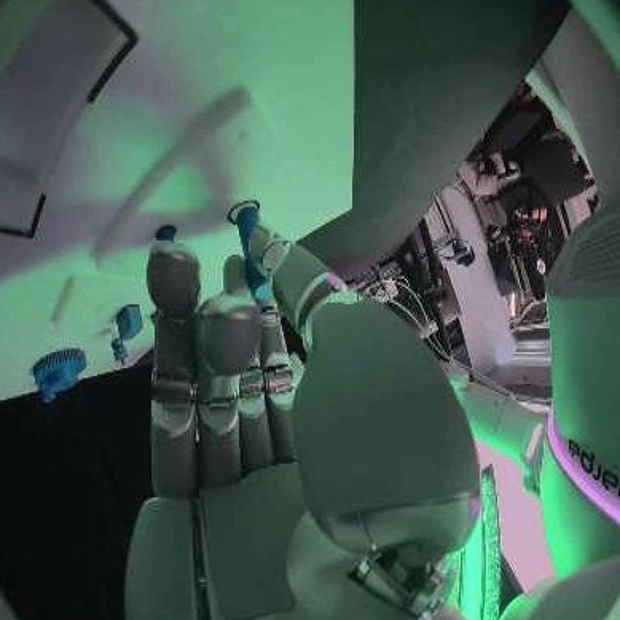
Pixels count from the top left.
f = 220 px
The depth of the surface at <485, 305> is 2.188 meters.
From the lens, the surface at <174, 209> is about 0.100 meters away.
The estimated distance from the surface at <474, 396> to the surface at <282, 115> is 0.509 meters.
The surface at <215, 129> has a depth from the camera of 0.080 meters.
The depth of the surface at <413, 200> is 0.301 meters.
